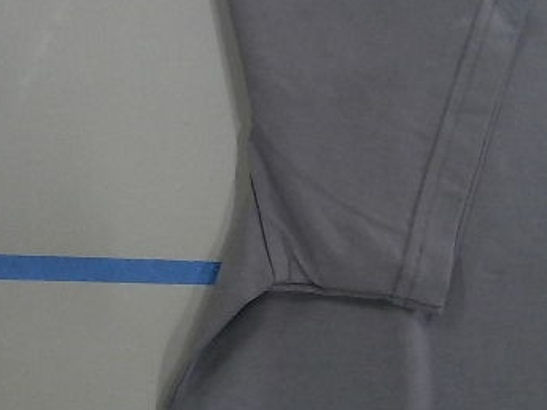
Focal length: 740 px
Q1. Would you say the point at column 153, row 108 sits under 0.6 m away from the camera? True or false?
A1. true

Q2. ok so the point at column 121, row 380 and the point at column 476, row 113, which one is further away from the camera in this shot
A2. point at column 476, row 113

Q3. Distance of the point at column 304, row 369 from the lens in metres? Digits only.
A3. 0.310

